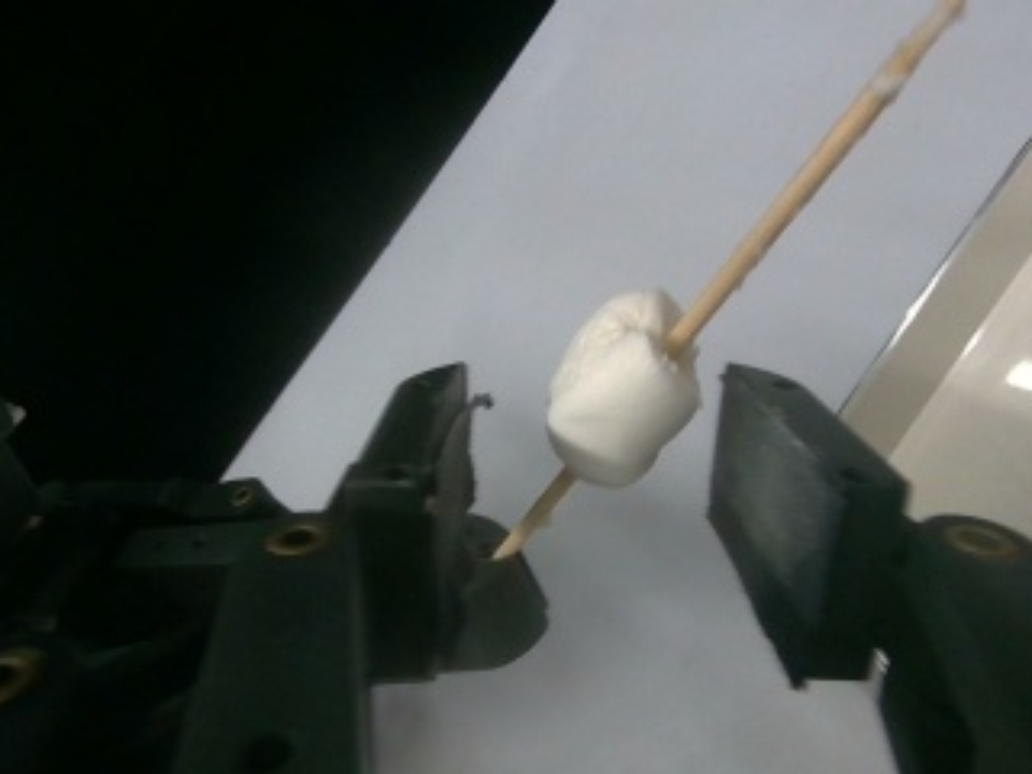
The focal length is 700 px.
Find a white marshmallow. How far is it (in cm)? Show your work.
Position in the image: (624, 395)
Edge pixels: (562, 460), (662, 342)
Span in the image = √((662 − 562)² + (460 − 342)²) = 155 px
True span ≈ 1.8 cm
Distance from the camera = focal length × true span / span in the image = 700 × 1.8 / 155 = 8.1 cm
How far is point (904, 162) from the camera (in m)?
0.213
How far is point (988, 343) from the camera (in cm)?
17.2
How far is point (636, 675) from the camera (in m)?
0.197
